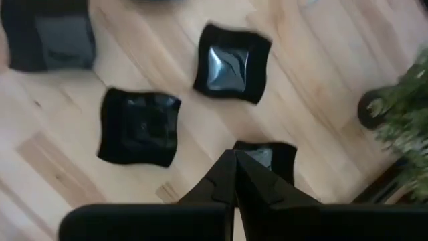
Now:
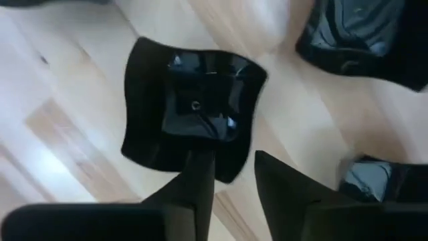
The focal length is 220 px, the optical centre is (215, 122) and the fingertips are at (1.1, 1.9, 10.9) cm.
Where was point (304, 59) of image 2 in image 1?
[202, 93]
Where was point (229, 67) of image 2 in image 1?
[163, 102]
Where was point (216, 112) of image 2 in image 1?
[157, 129]
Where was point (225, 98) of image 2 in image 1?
[163, 120]
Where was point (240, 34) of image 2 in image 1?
[166, 82]
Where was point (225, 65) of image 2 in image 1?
[161, 101]
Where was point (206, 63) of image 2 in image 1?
[150, 100]
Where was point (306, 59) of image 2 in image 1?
[203, 93]
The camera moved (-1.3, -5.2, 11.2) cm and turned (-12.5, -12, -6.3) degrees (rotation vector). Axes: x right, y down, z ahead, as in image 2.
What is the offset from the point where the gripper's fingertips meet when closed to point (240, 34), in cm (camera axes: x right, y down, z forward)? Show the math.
In image 1: (166, 82)
Lens distortion: small
Corrected for the turn = (166, 82) rotated by (12.5, 12, 6.3) degrees = (219, 28)
Disparity in x = 219 - 240 = -21 px
Pixels from centre = 219 - 215 = 4 px
Depth = (focal length · move right - pixels from centre · move ahead) / disparity = (220 · (-1.3) - 4 · 11.2) / (-21) = (-286 - 44.8) / (-21) = -330.8 / (-21) = 15.8 cm
Right of the camera = (x - centre x) · depth / focal length = (240 - 215) · 15.8 / 220 = 1.8 cm
Down from the camera = (y - centre y) · depth / focal length = (34 - 122) · 15.8 / 220 = -6.3 cm
Offset = (right, down, depth) - fingertips = (1.8, -6.3, 15.8) - (1.1, 1.9, 10.9) = (0.7, -8.2, 4.9) cm
Between the fingers? no
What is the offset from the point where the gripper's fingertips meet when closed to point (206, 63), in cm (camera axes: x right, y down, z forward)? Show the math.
In image 1: (150, 100)
Lens distortion: small, but the shift is too small to rely on once the turn is undone
Estimated depth ≈ 14.0 cm
Right of the camera = (x - centre x) · depth / focal length = (206 - 215) · 14.0 / 220 = -0.6 cm
Down from the camera = (y - centre y) · depth / focal length = (63 - 122) · 14.0 / 220 = -3.8 cm
Offset = (right, down, depth) - fingertips = (-0.6, -3.8, 14.0) - (1.1, 1.9, 10.9) = (-1.7, -5.7, 3.1) cm
Between the fingers? no
